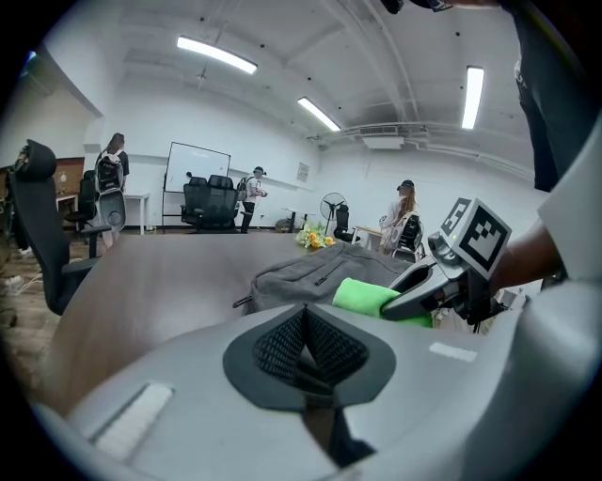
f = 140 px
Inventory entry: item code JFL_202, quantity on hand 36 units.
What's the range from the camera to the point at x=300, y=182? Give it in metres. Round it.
4.2
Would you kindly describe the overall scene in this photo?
This is a wide, fisheye view of a white-walled room with long ceiling lights, office chairs and a few people standing in the background. In front is a brown table with a grey fabric item and some flowers on it. A gripper with black-and-white square markers is holding something bright green.
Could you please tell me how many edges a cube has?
12 edges
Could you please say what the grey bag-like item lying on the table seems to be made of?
Fabric
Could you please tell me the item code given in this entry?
JFL_202
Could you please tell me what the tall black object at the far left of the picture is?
An office chair
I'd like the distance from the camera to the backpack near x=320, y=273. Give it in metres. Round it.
0.3
